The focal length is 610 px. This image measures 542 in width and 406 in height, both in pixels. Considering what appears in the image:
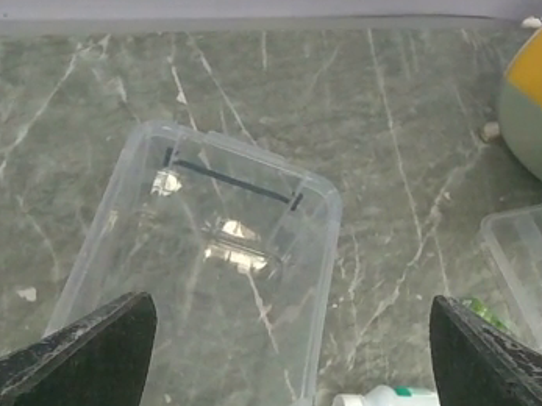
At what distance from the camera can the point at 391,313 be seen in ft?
1.89

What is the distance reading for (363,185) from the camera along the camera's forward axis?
0.65 meters

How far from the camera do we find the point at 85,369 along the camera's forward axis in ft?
0.35

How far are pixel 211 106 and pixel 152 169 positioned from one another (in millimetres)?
174

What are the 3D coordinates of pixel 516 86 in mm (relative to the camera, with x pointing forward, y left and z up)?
(665, -271, 129)

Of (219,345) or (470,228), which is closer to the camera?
(219,345)

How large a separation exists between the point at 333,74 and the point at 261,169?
29.0 cm

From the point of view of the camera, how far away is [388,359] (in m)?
0.55

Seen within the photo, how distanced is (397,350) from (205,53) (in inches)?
14.68

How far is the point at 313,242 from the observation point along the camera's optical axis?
49.5cm

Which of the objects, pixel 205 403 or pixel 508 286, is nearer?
pixel 205 403

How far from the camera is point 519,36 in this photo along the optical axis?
0.90 m

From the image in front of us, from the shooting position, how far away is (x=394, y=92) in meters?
0.74

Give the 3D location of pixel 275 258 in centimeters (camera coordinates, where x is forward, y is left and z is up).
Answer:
(56.8, -0.5, -5.2)

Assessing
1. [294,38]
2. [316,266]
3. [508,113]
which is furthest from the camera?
[294,38]

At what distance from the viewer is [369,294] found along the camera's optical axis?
57.9 centimetres

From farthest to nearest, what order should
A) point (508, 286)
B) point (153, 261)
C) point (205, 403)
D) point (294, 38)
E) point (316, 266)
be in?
point (294, 38), point (508, 286), point (153, 261), point (205, 403), point (316, 266)

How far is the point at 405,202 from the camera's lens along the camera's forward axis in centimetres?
65.4

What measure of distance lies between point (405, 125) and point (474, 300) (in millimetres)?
224

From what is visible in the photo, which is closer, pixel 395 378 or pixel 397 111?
pixel 395 378

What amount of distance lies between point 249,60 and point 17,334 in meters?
0.38

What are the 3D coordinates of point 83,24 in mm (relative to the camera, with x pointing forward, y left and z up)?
(649, 191, 183)

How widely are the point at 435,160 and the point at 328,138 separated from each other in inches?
5.22
